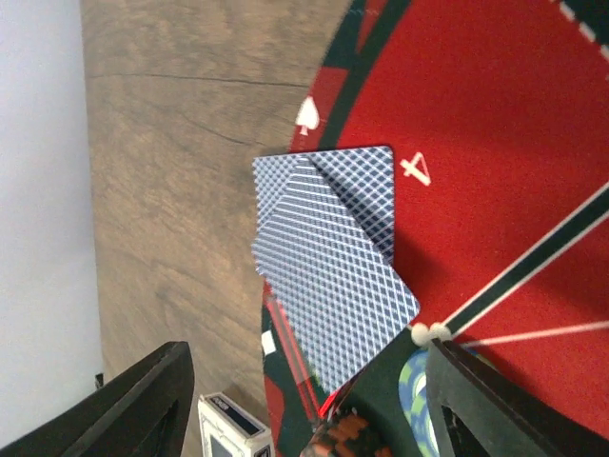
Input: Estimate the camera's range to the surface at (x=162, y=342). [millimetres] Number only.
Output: 349
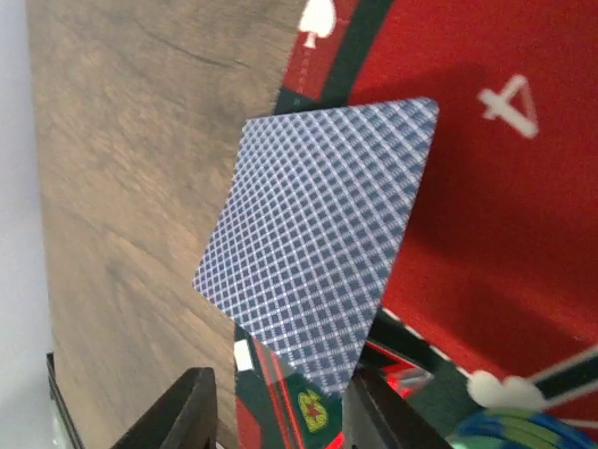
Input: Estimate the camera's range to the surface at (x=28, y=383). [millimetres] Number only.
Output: 596
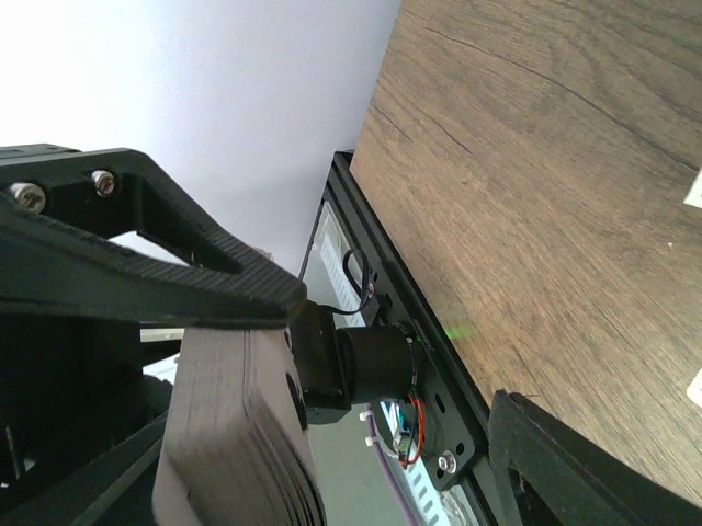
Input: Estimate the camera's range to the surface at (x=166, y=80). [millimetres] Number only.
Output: 451
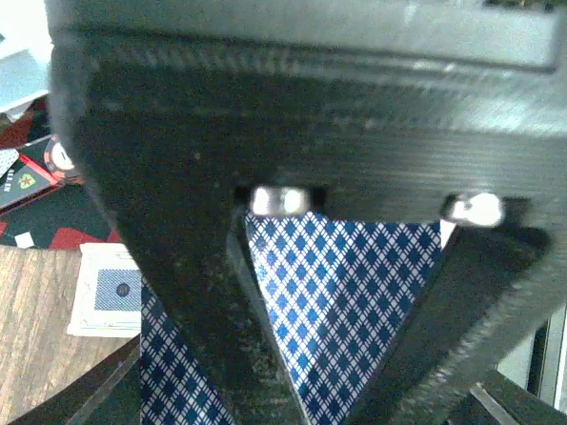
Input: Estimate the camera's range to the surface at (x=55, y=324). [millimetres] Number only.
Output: 280
